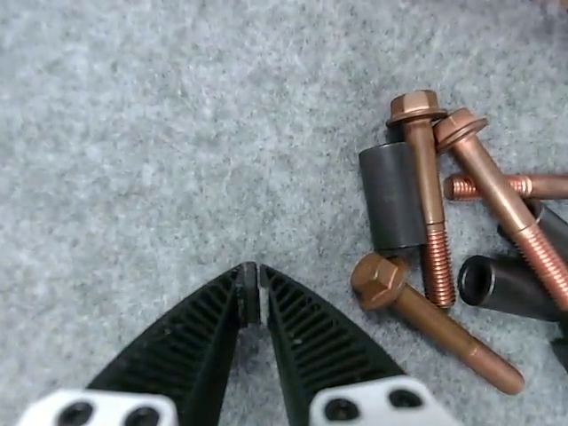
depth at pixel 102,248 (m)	0.116
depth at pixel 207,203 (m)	0.124
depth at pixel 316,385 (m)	0.083
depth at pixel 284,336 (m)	0.096
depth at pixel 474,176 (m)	0.133
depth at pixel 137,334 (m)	0.117
